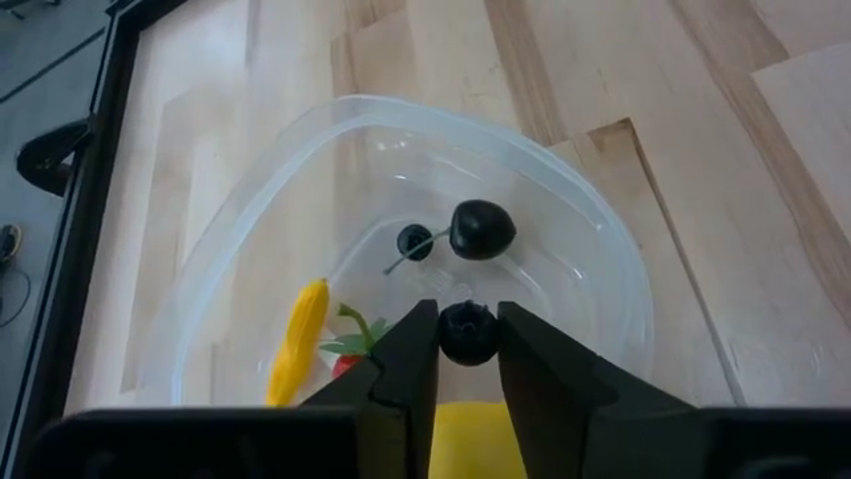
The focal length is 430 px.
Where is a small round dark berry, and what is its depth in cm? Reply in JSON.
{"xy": [468, 326], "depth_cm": 9.9}
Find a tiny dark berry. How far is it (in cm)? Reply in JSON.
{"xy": [415, 242], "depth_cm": 18.5}
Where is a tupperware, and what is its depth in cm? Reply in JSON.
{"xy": [398, 173], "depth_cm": 21.6}
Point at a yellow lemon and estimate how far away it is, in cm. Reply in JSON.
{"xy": [464, 439], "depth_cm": 12.3}
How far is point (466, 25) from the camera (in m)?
0.231
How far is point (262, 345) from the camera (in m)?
0.216
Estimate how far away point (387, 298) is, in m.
0.193
